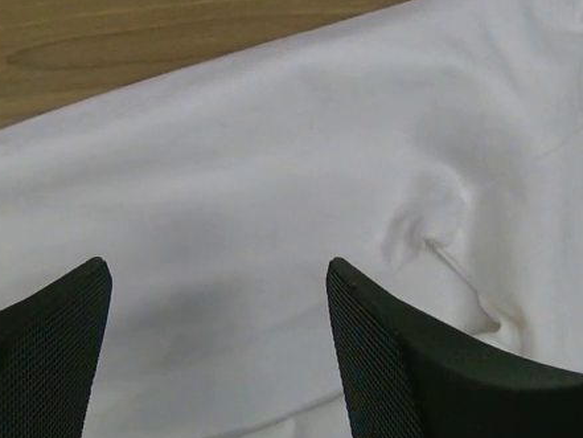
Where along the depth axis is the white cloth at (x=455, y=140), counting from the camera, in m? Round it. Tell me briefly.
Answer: Around 0.22 m.
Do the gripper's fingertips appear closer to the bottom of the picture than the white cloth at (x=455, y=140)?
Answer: Yes.
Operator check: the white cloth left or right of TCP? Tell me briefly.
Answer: Right!
